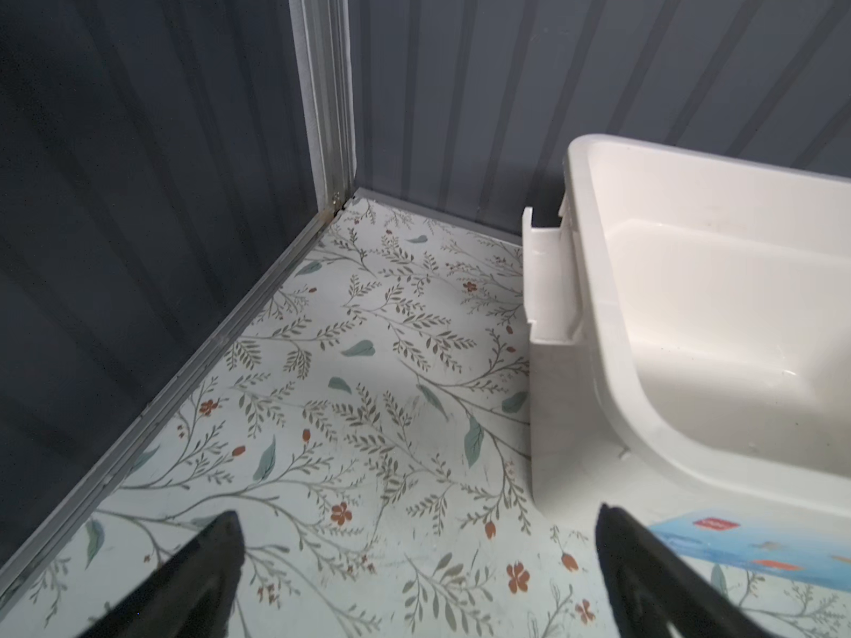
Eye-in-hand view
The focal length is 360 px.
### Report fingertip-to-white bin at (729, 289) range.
14.5 in

